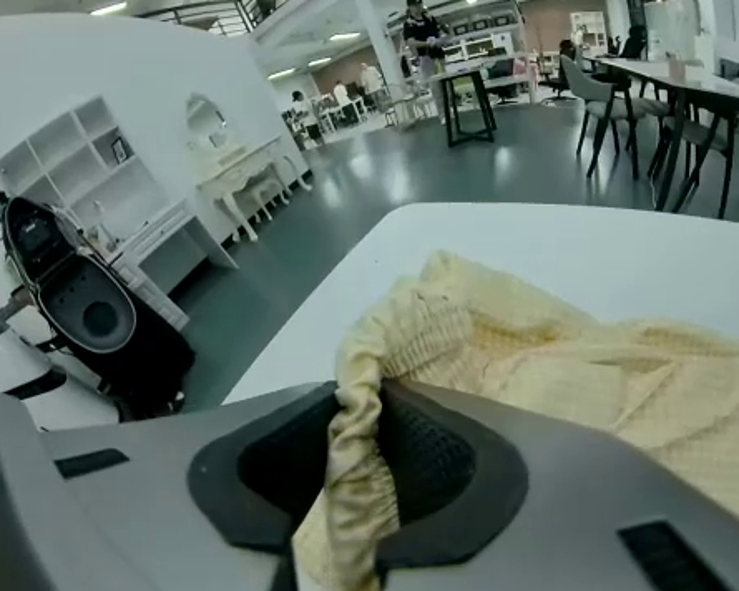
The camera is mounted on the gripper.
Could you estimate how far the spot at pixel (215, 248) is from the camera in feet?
6.7 ft.
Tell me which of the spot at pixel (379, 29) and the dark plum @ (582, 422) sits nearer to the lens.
No dark plum visible.
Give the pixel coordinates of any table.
(535, 243)
